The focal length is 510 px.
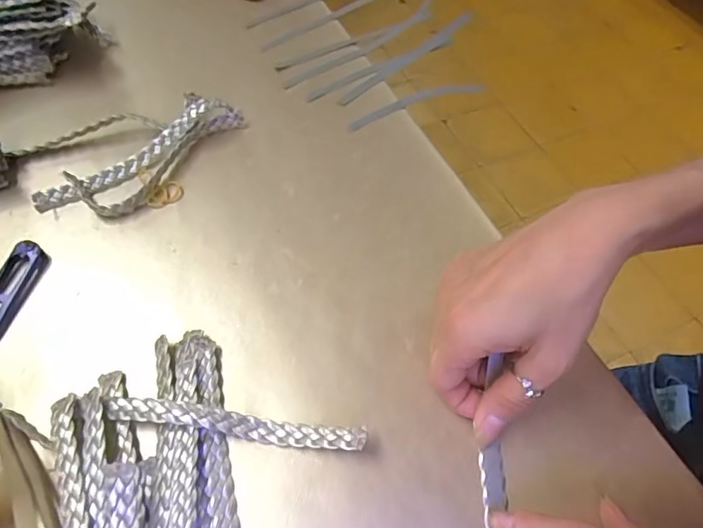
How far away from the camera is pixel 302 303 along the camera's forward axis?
31.5 centimetres

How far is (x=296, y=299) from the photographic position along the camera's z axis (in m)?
0.32

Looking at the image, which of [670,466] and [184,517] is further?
[670,466]

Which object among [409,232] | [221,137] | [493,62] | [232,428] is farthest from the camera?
[493,62]

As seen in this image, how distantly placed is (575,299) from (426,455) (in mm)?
114

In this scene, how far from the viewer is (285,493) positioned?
0.856 ft

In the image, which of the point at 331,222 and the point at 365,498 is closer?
the point at 365,498

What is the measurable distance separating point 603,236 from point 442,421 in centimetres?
13.0

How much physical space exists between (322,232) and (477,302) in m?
0.14

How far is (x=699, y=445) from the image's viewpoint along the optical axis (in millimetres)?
319

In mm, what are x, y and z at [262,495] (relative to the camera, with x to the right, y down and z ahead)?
(-46, 120, 260)

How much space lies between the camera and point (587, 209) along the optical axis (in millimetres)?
250

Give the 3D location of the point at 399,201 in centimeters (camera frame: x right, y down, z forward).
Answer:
(3.5, -4.6, 36.8)

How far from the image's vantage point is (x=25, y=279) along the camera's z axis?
0.32 metres

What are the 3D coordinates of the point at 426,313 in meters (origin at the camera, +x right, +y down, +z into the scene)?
(0.047, 0.031, 0.316)

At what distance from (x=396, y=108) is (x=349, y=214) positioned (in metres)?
0.11

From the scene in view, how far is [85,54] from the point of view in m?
0.44

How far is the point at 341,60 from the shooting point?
0.45m

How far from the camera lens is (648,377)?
0.39 metres

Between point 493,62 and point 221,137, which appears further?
point 493,62

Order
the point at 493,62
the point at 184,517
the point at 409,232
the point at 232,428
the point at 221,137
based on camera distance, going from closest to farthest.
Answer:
1. the point at 184,517
2. the point at 232,428
3. the point at 409,232
4. the point at 221,137
5. the point at 493,62

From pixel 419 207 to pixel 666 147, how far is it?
1.44m

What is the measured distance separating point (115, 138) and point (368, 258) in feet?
0.72
